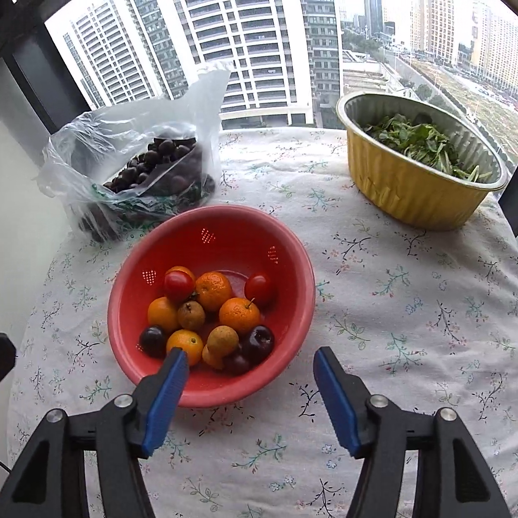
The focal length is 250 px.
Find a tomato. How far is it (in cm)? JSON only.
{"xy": [259, 288], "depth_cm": 23.9}
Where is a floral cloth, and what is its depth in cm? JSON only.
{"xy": [431, 316], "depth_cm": 21.6}
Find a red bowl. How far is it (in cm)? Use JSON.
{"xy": [238, 241], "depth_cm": 26.8}
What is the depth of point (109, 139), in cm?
28.1
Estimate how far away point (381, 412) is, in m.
0.066
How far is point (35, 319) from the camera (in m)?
0.319
